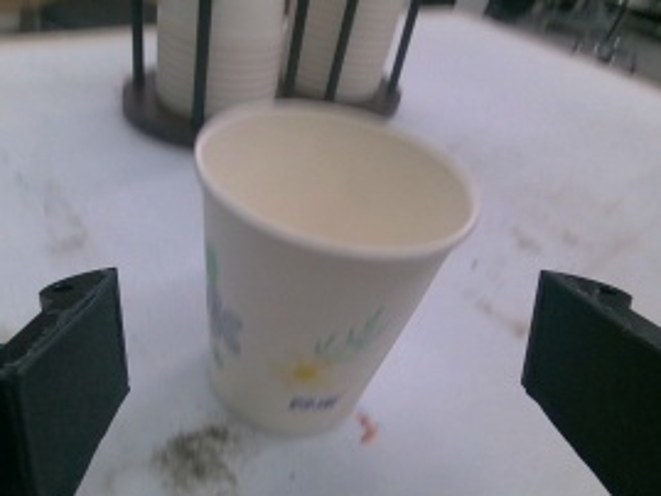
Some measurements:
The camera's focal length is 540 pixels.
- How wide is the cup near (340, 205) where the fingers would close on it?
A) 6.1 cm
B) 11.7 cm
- A) 6.1 cm
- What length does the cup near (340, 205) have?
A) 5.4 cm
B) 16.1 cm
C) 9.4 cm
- C) 9.4 cm
